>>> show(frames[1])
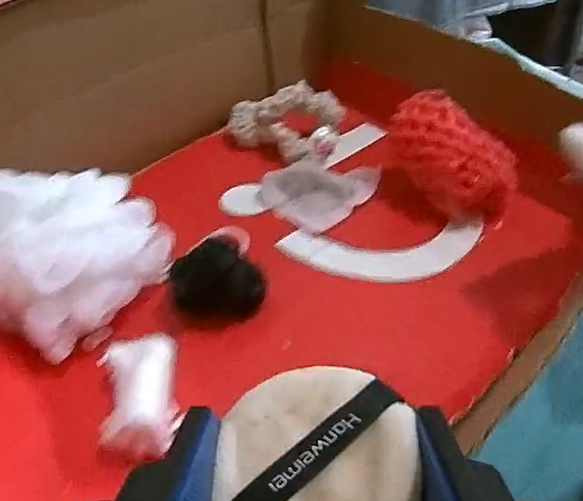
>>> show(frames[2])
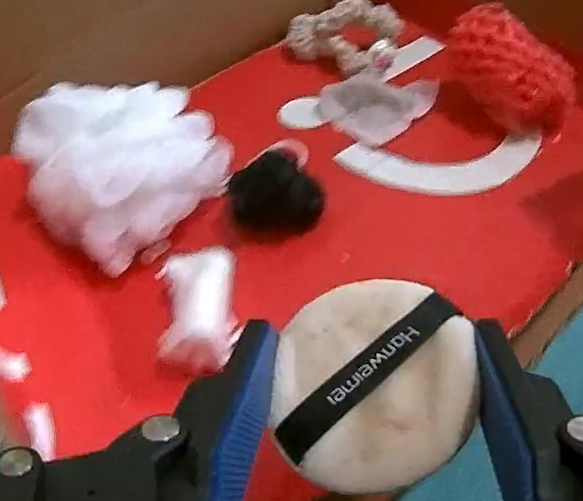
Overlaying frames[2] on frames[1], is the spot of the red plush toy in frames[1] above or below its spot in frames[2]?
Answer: below
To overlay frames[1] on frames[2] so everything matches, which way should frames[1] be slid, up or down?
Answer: up
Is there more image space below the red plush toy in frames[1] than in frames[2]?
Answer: no
